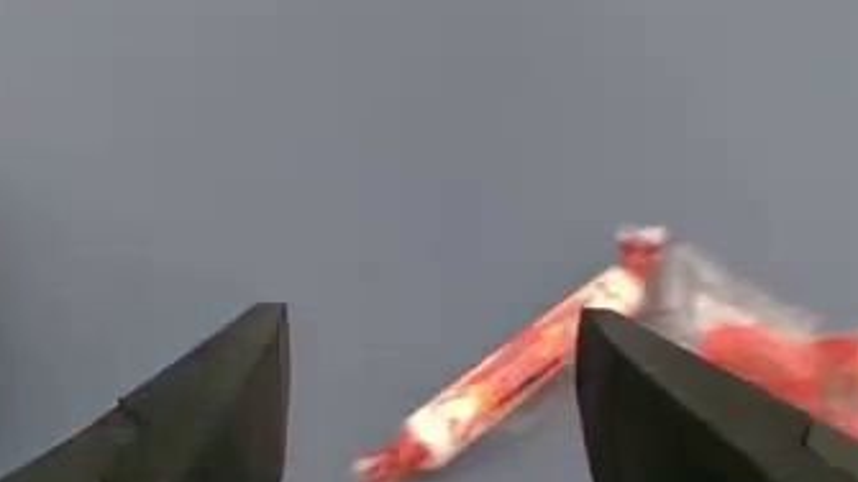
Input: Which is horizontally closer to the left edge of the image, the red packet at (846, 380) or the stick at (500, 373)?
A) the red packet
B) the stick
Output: B
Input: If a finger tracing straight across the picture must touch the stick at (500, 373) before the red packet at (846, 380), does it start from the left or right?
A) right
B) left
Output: B
